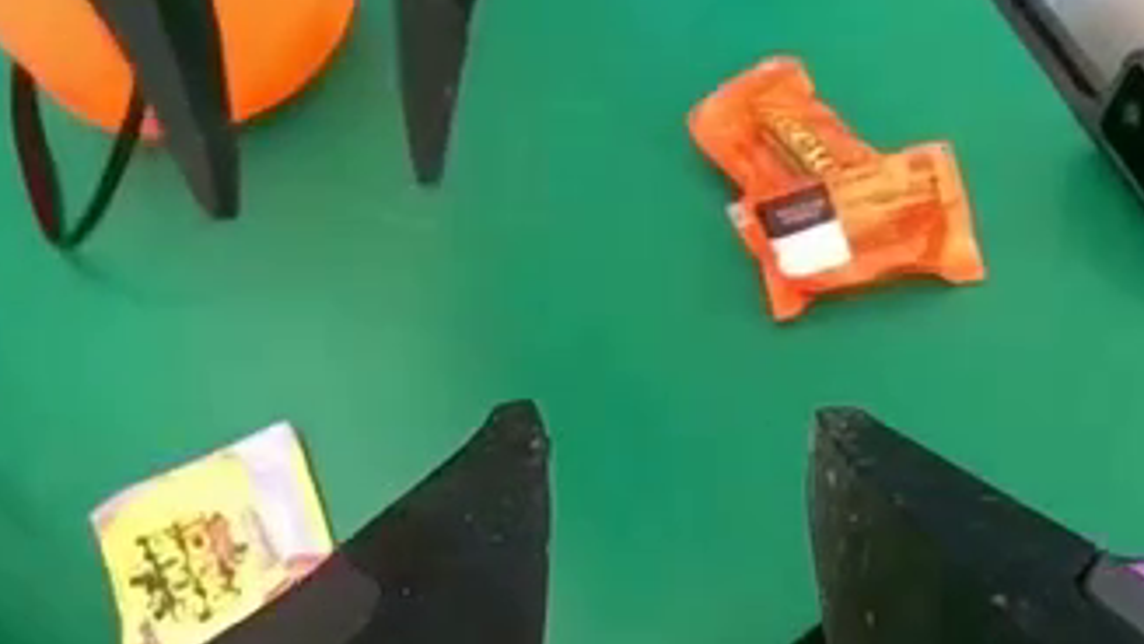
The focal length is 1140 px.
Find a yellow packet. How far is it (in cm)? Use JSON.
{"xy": [211, 533], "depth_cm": 40.7}
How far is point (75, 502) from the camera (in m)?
0.426
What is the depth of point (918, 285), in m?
0.423
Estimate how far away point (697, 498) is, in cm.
39.3
